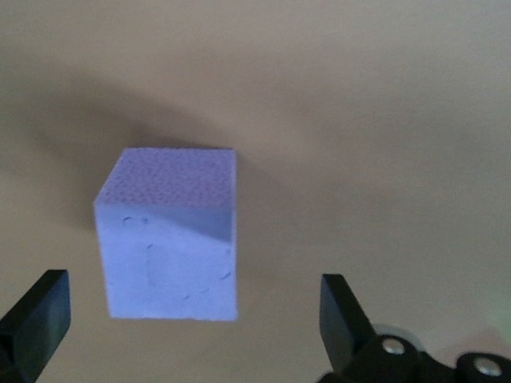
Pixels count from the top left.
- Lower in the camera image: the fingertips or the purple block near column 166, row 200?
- The fingertips
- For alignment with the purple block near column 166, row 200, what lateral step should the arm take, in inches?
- Left by 0.5 in
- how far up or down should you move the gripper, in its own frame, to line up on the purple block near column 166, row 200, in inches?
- Up by 1.3 in
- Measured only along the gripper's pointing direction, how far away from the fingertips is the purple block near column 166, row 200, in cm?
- About 1.2 cm
